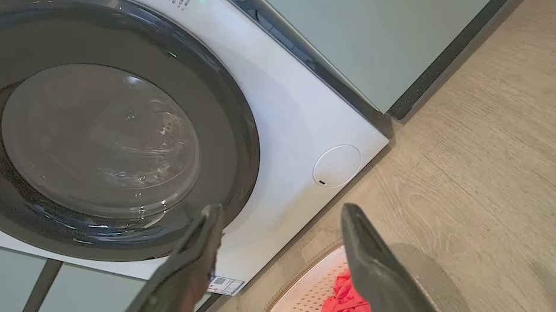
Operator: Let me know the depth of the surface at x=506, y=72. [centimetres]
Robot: 53.5 centimetres.
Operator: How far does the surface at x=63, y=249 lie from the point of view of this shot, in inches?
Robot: 21.1 inches.
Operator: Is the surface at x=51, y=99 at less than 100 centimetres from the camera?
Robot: Yep.
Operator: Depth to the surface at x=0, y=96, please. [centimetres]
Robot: 38.2 centimetres.
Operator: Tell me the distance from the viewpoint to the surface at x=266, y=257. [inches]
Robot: 29.5 inches.
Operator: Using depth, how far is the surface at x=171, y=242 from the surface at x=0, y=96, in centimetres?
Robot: 36.7 centimetres.
